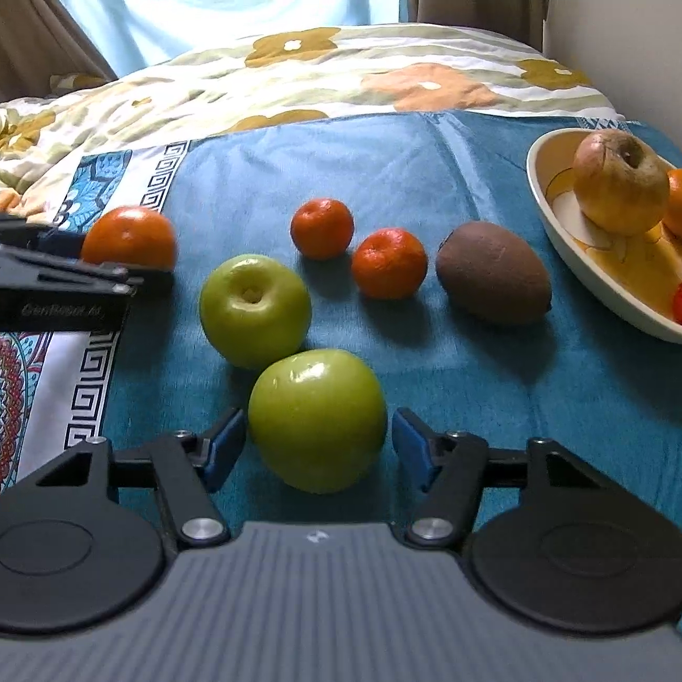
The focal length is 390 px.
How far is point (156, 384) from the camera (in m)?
0.20
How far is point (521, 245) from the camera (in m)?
0.18
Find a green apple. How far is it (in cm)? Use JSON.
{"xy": [317, 406], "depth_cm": 11.9}
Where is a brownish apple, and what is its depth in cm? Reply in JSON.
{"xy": [620, 181], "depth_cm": 16.9}
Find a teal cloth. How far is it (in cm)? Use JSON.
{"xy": [641, 406], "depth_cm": 15.3}
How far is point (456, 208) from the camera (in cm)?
24.5
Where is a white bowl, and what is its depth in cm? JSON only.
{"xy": [629, 306], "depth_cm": 15.1}
